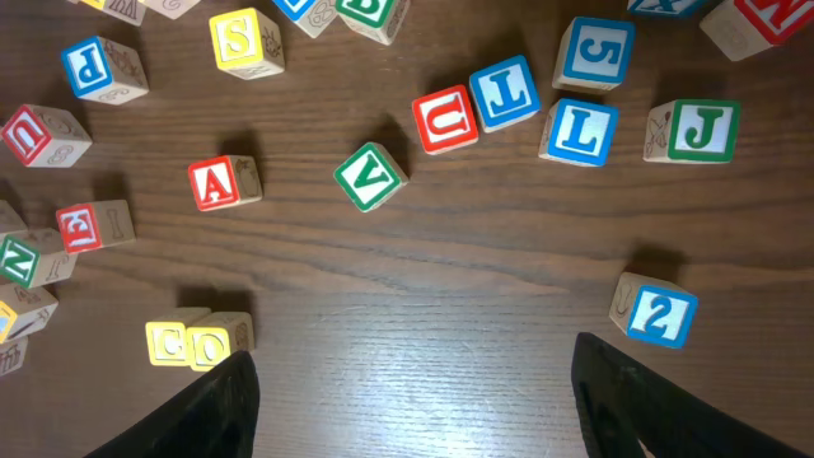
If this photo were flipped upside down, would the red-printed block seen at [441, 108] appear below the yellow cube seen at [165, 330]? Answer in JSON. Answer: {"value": "yes"}
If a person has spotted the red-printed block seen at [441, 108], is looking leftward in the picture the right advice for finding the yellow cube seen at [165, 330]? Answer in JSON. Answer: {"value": "yes"}
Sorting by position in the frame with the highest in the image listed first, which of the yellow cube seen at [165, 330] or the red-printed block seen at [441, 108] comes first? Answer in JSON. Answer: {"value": "the red-printed block"}
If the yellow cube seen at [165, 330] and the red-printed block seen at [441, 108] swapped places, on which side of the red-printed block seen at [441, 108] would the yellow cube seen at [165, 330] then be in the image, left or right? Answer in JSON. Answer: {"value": "right"}
